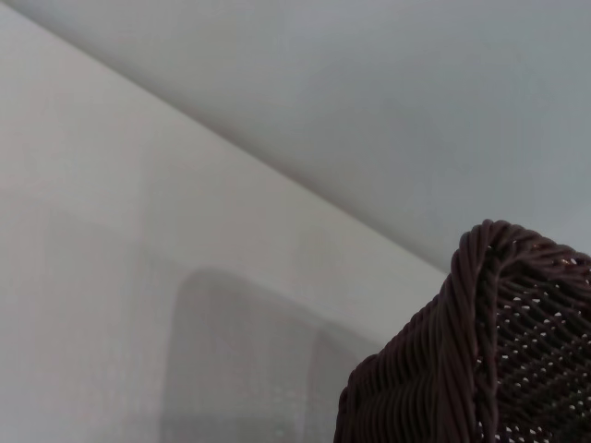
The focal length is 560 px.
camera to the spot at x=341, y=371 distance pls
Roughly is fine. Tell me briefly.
Maybe 14 inches.
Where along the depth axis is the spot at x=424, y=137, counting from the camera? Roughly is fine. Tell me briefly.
Somewhere near 17 inches.
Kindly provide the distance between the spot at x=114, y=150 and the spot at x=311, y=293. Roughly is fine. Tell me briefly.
Estimated: 6 inches.
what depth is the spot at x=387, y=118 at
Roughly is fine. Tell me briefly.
Somewhere near 16 inches.
